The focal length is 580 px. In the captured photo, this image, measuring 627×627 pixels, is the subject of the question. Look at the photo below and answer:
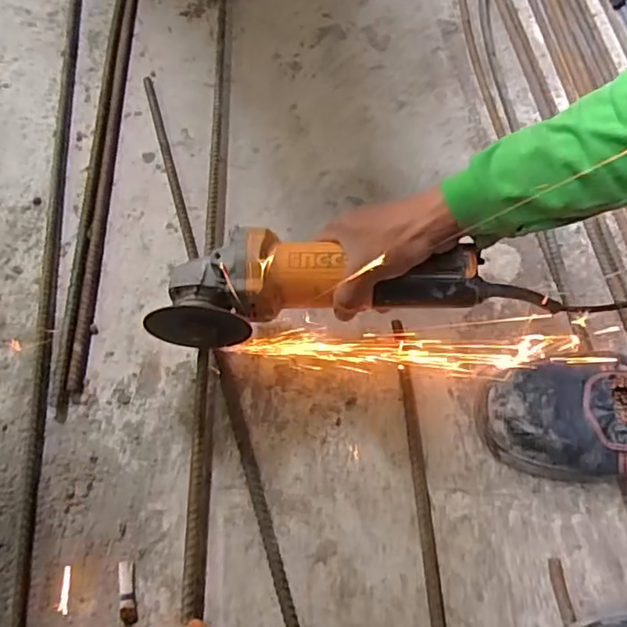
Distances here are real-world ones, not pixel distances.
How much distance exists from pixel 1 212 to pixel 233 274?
0.302 meters

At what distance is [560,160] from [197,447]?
1.183 feet

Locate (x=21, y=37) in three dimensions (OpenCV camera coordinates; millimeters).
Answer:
(-373, -354, 725)

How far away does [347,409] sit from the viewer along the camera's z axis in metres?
0.532

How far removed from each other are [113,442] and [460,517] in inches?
11.84

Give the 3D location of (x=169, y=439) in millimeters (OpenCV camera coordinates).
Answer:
(-125, 109, 505)

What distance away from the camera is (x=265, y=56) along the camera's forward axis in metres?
0.751

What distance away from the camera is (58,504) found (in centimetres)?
46.8

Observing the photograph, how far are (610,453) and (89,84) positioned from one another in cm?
68.5

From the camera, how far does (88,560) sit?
452 mm

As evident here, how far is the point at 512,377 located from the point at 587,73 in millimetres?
502

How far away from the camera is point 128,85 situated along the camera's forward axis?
709mm

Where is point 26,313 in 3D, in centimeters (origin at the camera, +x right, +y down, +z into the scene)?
(-27.4, -0.1, 54.9)

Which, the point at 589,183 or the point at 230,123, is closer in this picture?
the point at 589,183

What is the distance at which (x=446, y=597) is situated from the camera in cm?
46.1

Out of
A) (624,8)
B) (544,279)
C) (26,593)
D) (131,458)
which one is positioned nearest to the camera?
(26,593)

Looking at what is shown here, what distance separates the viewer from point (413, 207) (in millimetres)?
450

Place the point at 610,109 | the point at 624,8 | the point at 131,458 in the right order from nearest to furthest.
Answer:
the point at 610,109
the point at 131,458
the point at 624,8

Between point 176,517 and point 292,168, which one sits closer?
point 176,517

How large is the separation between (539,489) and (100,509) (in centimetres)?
37.1

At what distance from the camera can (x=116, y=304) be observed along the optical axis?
1.835 ft

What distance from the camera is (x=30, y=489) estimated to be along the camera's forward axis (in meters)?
0.471
